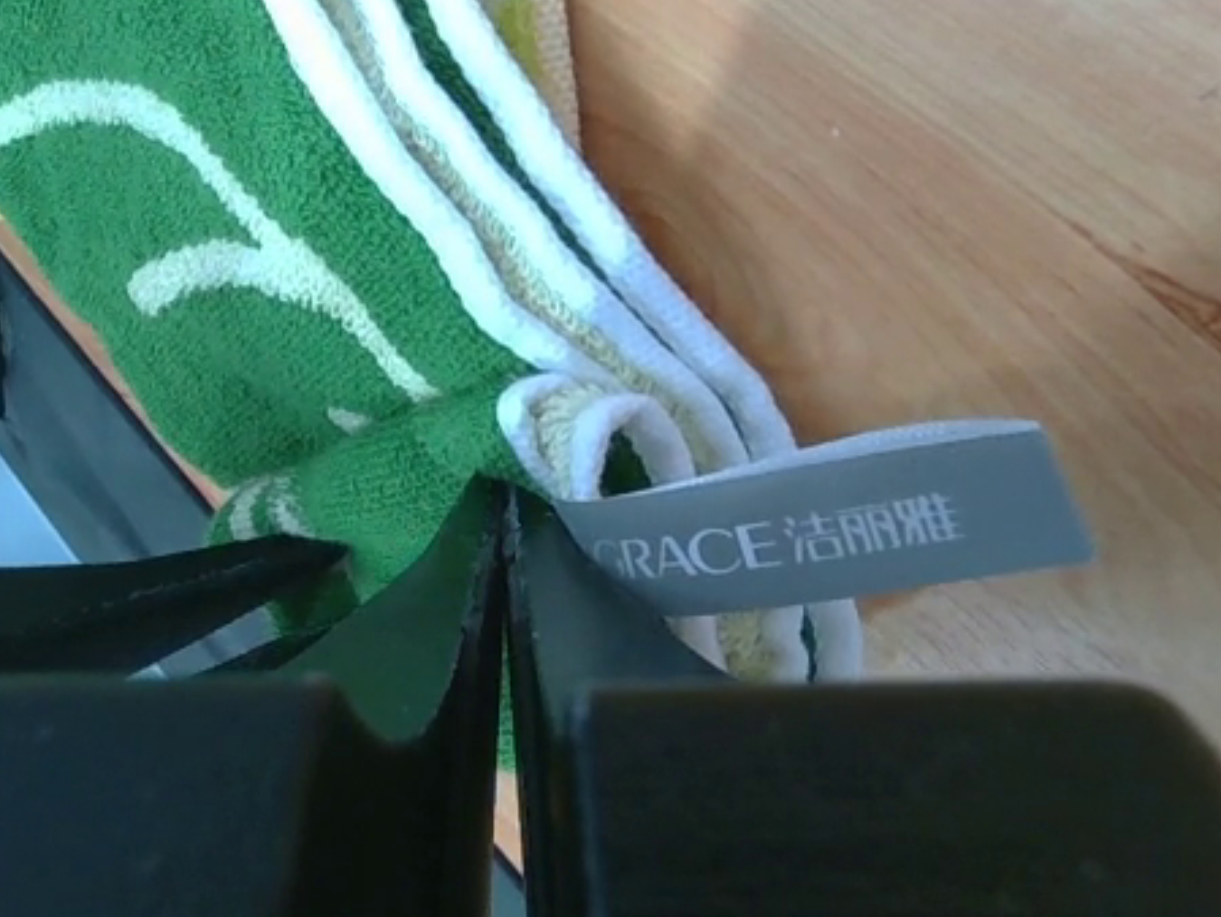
distance camera to the grey woven label at (956, 500): 9.4cm
approx. length of the grey woven label at (956, 500): 4.6cm
the grey woven label at (956, 500) real width: 1.4cm
